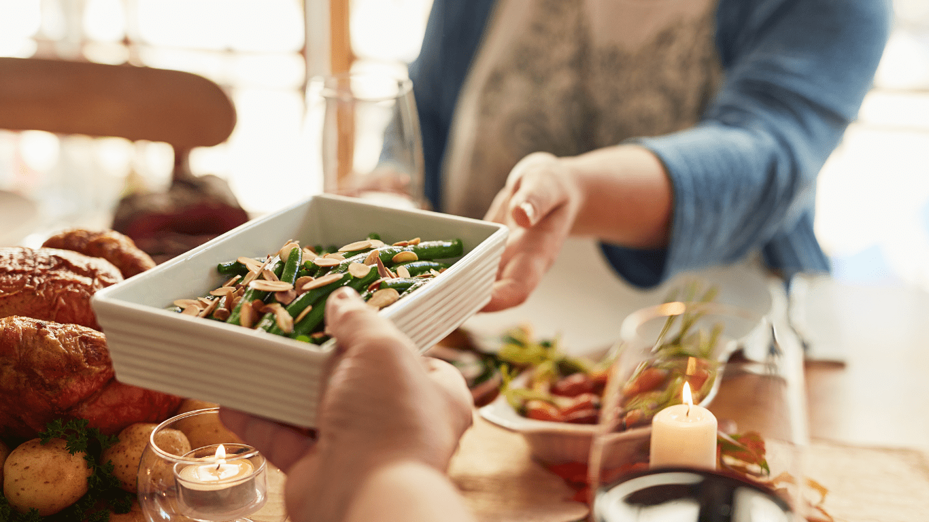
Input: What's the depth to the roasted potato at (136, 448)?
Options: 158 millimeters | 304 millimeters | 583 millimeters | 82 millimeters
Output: 583 millimeters
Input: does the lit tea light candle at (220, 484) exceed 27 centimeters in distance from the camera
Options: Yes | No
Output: Yes
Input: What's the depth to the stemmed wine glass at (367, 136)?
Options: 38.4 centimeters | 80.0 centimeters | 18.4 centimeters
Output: 80.0 centimeters
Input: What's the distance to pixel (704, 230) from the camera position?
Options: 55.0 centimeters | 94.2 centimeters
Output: 94.2 centimeters
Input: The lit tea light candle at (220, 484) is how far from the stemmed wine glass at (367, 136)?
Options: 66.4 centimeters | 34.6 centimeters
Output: 34.6 centimeters
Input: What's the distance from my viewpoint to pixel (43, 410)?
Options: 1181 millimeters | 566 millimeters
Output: 566 millimeters
